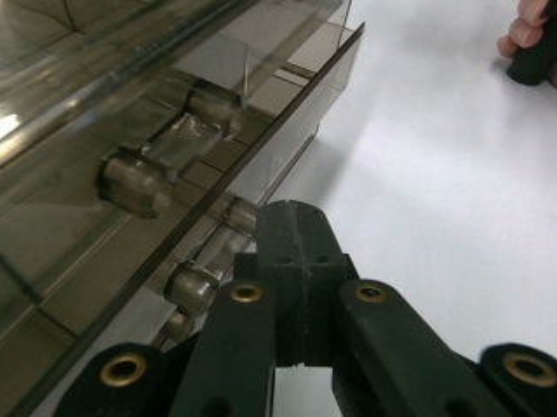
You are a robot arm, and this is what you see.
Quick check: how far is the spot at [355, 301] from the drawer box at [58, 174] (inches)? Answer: 2.1
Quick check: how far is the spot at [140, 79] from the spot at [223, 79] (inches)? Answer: 1.2
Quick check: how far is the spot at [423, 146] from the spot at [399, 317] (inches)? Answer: 6.8
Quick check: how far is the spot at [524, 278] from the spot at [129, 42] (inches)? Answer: 7.2
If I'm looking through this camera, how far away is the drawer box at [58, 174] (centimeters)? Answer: 5.4
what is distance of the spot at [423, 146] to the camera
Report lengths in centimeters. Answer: 21.8
